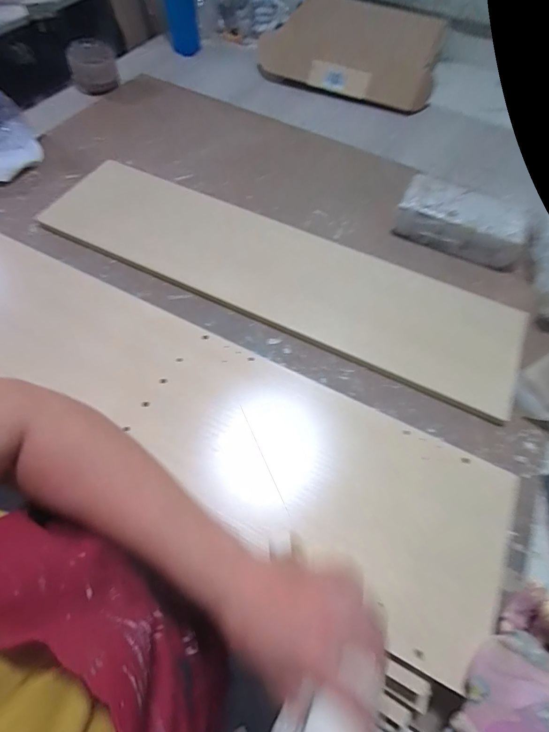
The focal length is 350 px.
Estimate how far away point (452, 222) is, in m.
0.572
